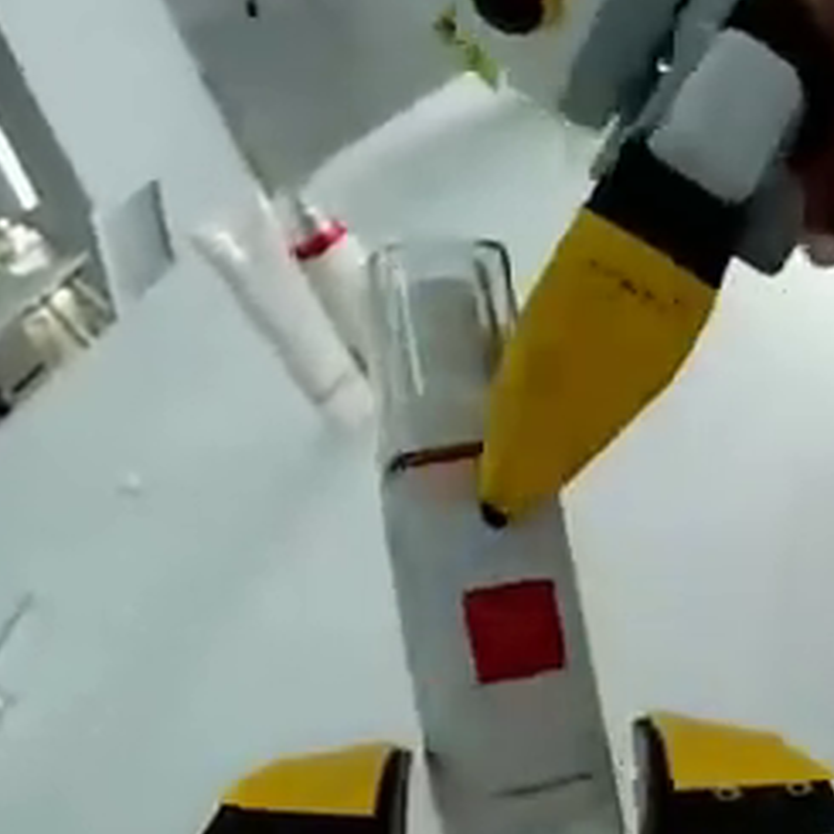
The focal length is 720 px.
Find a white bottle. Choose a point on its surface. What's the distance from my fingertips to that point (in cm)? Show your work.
Where the fingertips would meet: pixel (509, 676), depth ≈ 12.4 cm
White bottle: pixel (505, 689), depth ≈ 10.4 cm
Forward = object depth − fingertip depth = 10.4 − 12.4 = -2.0 cm
Right of the fingertips ≈ 0.0 cm
Down from the fingertips ≈ -0.6 cm
Total distance = √(forward² + right² + down²) = √((-2.0)² + 0.0² + (-0.6)²) = 2.1 cm
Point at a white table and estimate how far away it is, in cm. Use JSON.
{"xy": [205, 566], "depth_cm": 43.7}
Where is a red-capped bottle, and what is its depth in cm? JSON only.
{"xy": [335, 267], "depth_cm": 47.1}
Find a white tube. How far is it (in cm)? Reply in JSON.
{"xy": [257, 294], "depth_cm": 44.0}
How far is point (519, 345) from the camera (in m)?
0.110
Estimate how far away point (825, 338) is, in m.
0.392
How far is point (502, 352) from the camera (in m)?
0.124
